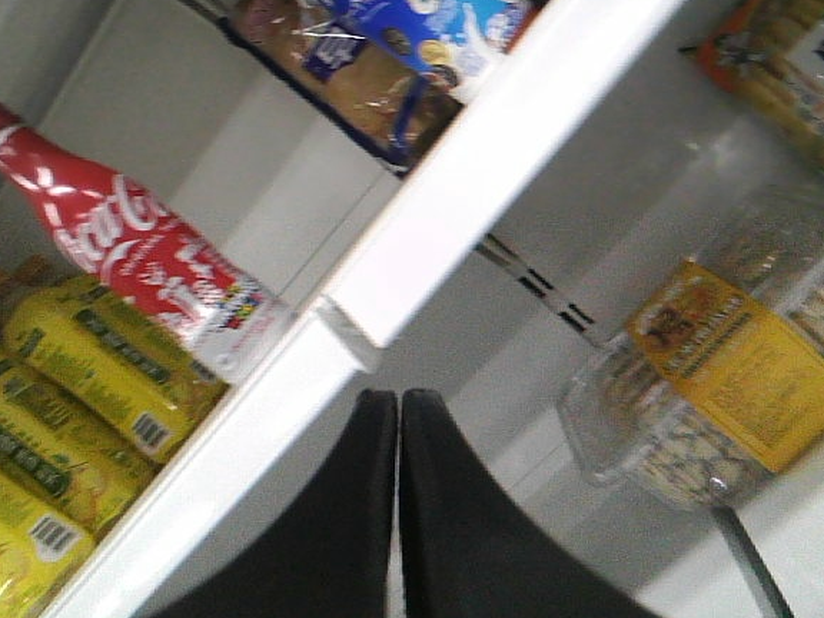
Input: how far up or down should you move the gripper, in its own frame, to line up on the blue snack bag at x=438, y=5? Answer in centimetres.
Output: You'd move 6.7 cm up.
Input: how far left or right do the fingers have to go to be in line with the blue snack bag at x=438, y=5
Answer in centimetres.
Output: About 2.1 cm right, I think.
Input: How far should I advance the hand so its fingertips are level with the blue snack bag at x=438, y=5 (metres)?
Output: Still 0.286 m.
